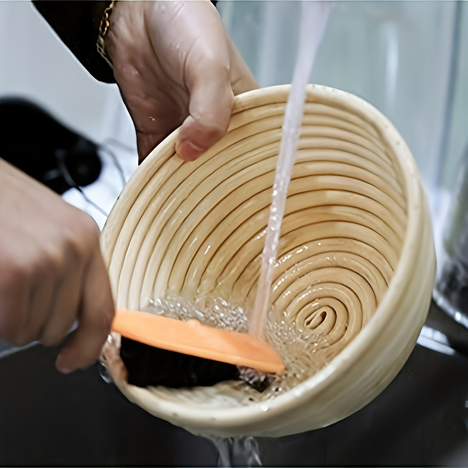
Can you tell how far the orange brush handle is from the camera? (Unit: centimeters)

Roughly 42.4 cm

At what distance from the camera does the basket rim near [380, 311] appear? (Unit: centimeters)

Roughly 35.1 cm

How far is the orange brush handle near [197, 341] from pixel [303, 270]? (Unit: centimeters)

Roughly 14.2 cm

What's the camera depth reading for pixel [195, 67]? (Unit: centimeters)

Roughly 49.4 cm

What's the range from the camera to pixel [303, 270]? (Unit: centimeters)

Roughly 54.0 cm

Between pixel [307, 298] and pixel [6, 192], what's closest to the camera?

Pixel [6, 192]

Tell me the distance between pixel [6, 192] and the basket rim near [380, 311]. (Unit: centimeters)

Roughly 18.9 cm

